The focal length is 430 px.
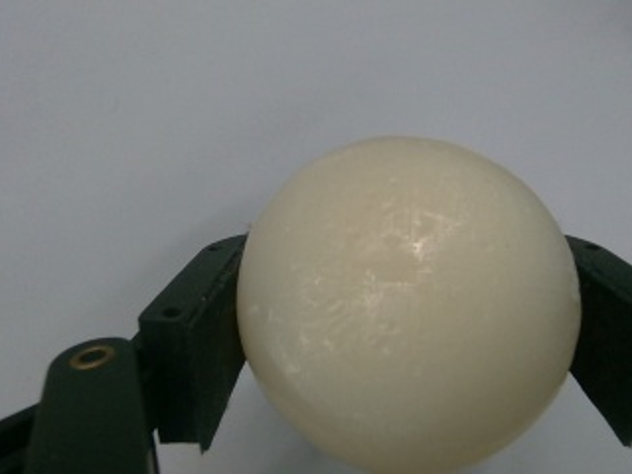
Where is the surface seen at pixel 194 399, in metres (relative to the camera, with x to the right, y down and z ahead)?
(-0.019, 0.026, 0.069)

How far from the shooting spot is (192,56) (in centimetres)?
21.3

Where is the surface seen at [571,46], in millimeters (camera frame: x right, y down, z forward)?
(129, -96, 204)

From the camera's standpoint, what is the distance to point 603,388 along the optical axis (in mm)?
73

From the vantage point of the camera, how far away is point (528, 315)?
0.063 meters

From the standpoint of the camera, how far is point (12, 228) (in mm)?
176

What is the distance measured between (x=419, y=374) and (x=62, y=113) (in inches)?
8.06

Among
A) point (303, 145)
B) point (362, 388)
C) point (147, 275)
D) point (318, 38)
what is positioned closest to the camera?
point (362, 388)

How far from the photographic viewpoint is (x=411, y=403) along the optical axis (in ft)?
0.195

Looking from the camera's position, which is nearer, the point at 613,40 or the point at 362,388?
the point at 362,388

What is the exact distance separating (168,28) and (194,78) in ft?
0.126

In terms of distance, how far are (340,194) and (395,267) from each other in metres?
0.016

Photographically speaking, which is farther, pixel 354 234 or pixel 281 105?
pixel 281 105

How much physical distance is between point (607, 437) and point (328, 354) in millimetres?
122

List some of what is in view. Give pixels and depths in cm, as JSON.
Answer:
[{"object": "cream ball", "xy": [407, 301], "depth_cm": 6.3}]

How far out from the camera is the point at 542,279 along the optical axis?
0.065 m

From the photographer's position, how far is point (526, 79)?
0.643 ft

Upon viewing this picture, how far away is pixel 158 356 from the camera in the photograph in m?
0.068
